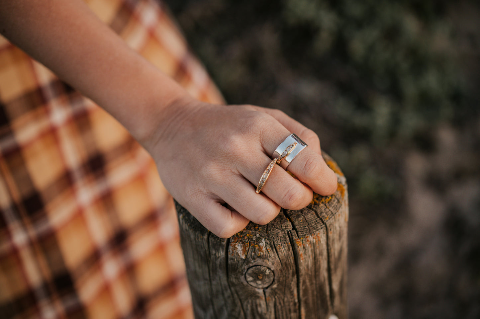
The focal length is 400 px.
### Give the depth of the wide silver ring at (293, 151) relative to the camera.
Approximately 21.7 centimetres.

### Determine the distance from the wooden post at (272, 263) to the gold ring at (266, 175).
Approximately 5.0 centimetres.

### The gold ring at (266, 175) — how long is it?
Approximately 2.1 centimetres.

